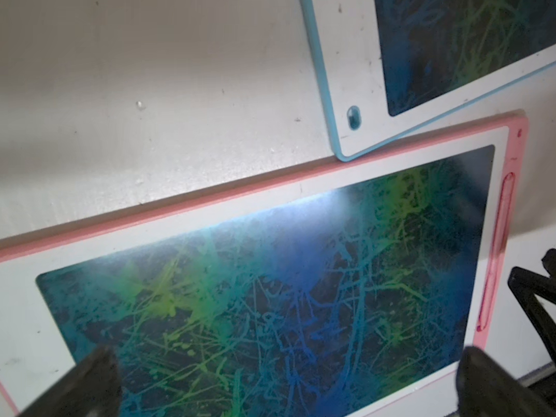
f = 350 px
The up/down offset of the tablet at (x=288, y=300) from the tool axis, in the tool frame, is 2.2 in down.
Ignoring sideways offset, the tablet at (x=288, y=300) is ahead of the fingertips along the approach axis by 3.0 in.
